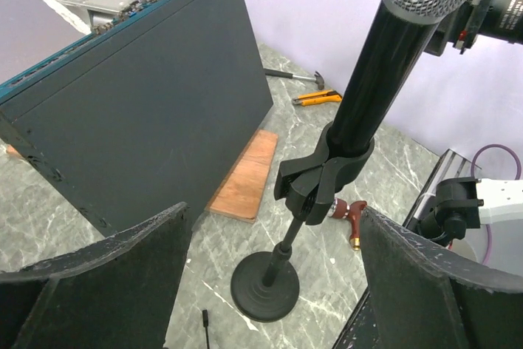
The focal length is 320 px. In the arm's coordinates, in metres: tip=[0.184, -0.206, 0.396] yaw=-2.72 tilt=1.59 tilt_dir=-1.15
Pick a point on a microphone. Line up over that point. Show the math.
Microphone: at (377, 75)
Where the gripper would land: below the picture
Gap right in the picture ≈ 0.060 m
Gap up in the picture ≈ 0.098 m
Picture right, in the arm's axes = (cos(yaw), sin(yaw)) = (cos(-2.72), sin(-2.72)) = (-0.912, -0.409)
Picture up, in the arm's axes = (-sin(yaw), cos(yaw)) = (0.409, -0.912)
Move = gap right · picture right + gap up · picture up = 0.060 · (-0.912, -0.409) + 0.098 · (0.409, -0.912) = (-0.015, -0.114) m
Goal = tip + move = (0.184, -0.206) + (-0.015, -0.114) = (0.169, -0.320) m
Length of the move = √((-0.015)² + (-0.114)²) = 0.115 m
Lined up before the move (within 0.02 m)? 0.115 ≥ 0.02, so no
